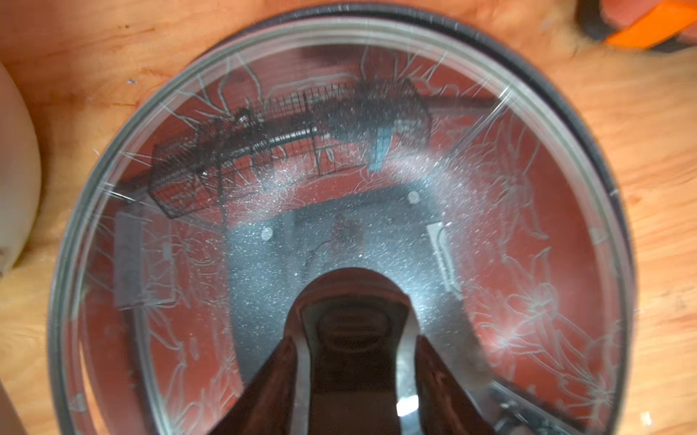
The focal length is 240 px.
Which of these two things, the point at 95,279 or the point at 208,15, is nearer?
the point at 95,279

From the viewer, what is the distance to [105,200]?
129 millimetres

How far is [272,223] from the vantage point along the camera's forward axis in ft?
0.450

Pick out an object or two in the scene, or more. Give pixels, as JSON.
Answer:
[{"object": "lid", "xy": [489, 226]}]

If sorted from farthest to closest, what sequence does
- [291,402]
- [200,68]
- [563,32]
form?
[563,32], [200,68], [291,402]

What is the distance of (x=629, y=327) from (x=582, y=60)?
0.216 m

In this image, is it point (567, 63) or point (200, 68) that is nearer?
point (200, 68)

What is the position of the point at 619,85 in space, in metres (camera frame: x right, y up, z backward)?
(0.242, 0.106, -0.220)

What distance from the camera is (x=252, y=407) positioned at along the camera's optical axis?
0.218ft

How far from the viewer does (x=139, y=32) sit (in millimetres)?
222

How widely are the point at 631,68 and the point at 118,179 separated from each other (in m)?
0.402

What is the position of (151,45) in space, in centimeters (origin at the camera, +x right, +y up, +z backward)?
(-18.4, 14.1, -22.2)

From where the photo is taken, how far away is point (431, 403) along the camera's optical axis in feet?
0.227

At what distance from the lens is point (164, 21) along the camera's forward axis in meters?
0.222

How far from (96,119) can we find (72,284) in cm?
17.7

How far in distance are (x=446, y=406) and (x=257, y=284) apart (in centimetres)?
10.7

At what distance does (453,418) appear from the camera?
63 mm

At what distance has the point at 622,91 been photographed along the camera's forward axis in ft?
0.721
